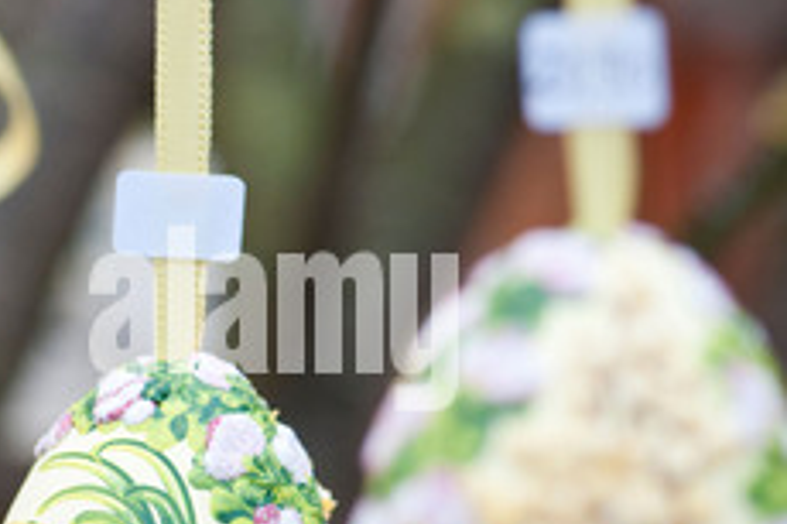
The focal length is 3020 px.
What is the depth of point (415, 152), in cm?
65.8
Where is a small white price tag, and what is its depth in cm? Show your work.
Pixel: (597, 70)
Endpoints: (521, 73), (668, 66)
Apparent span = √((668 - 521)² + (73 - 66)²) = 147 px
Real span ≈ 1.8 cm
Distance = focal length × real span / apparent span = 3020 × 1.8 / 147 = 37.0 cm
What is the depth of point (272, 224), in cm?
65.4
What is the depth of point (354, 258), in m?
0.650
